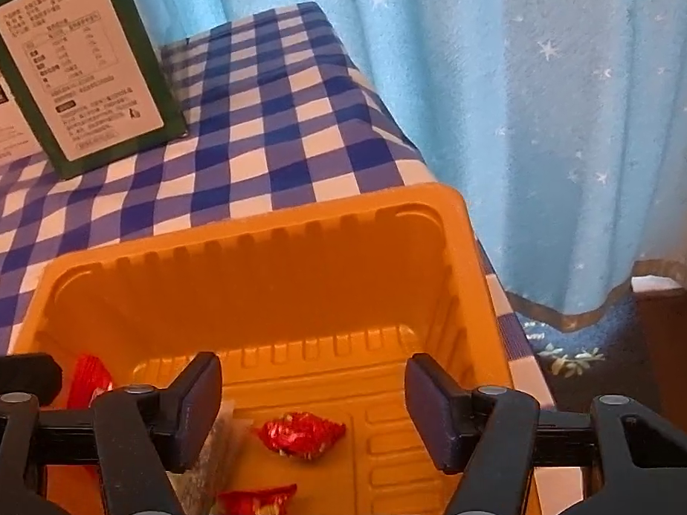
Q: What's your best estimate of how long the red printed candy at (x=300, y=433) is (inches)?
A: 1.2
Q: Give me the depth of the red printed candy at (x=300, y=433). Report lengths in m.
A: 0.221
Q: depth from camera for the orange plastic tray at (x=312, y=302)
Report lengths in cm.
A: 26.8
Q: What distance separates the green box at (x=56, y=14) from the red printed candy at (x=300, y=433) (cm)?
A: 34.5
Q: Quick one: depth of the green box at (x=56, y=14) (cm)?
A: 36.9
